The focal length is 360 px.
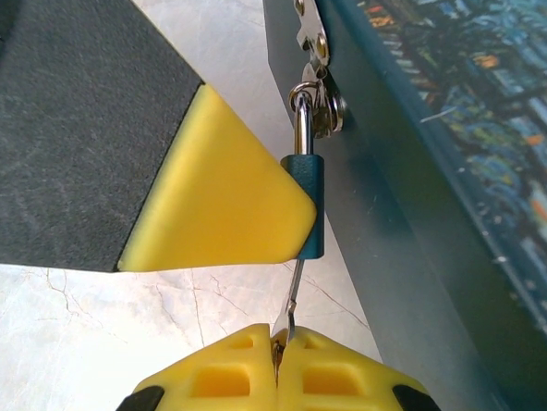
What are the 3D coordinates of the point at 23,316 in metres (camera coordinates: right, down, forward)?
(-0.137, 0.061, 0.196)

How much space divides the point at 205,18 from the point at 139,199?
0.823ft

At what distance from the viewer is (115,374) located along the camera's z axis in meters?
0.162

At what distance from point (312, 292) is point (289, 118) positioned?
95mm

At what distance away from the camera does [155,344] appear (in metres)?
0.163

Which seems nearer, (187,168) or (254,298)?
(187,168)

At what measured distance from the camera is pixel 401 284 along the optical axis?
8.8 cm

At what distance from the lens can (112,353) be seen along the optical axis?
0.168 meters

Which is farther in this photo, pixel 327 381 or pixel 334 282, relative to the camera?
pixel 334 282

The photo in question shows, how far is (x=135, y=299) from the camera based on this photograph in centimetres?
17.7

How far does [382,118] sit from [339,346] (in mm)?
48

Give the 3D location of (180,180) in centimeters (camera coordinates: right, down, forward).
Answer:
(-1.5, -0.4, 6.0)

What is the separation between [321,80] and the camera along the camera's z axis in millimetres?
95

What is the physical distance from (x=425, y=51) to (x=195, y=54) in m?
0.219

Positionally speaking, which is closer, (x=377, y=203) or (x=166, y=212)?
(x=166, y=212)

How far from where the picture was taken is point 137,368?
160 mm

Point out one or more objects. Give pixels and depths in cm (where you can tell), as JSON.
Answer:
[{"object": "key", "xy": [292, 296]}, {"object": "tin", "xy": [442, 125], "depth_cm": 5.7}]

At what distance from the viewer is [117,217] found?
60 mm
